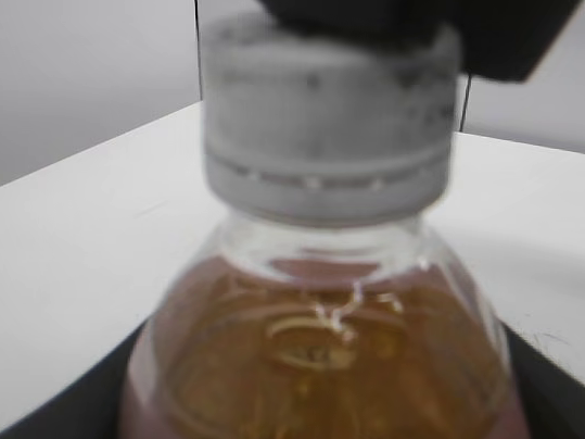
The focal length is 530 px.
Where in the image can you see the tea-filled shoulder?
[323, 371]

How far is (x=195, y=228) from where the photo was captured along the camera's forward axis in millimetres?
424

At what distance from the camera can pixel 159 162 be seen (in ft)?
1.747

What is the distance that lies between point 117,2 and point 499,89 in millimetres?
456

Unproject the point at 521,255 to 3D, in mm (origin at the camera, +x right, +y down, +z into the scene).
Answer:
(172, 27, 401)

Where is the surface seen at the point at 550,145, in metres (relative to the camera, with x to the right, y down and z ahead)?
(0.295, -0.085, 0.602)

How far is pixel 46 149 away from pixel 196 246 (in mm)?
310

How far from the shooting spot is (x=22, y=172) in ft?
1.953

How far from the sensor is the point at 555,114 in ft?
1.929

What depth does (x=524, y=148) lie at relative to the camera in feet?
1.921

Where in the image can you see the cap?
(329, 130)

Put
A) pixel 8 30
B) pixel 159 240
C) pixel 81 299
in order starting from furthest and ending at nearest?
pixel 8 30, pixel 159 240, pixel 81 299

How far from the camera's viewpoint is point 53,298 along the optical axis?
0.348m

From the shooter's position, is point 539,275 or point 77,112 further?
point 77,112

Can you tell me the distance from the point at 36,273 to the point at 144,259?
0.229ft

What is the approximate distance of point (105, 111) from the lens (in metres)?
0.660

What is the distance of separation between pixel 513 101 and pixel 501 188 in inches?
6.20

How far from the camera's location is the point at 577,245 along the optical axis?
416mm

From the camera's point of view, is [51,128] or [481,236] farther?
[51,128]
